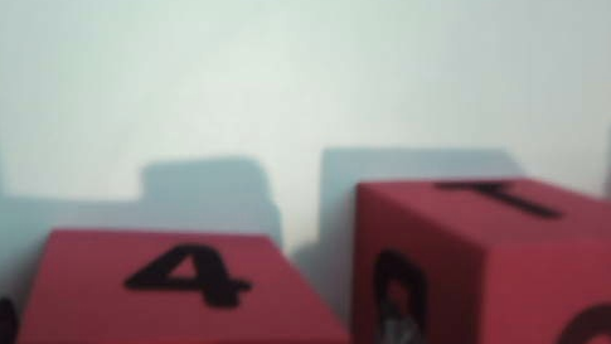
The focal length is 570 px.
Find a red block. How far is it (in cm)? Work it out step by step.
Location: (134, 313)
Edge pixels: (25, 312), (329, 312)
Size in pixels = 329 - 25 = 304 px
Real size ~ 4.8 cm
Depth = focal length * real size / size in pixels = 570 * 4.8 / 304 = 9.0 cm
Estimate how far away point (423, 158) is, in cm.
14.6
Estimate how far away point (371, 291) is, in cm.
13.2
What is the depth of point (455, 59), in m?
0.145
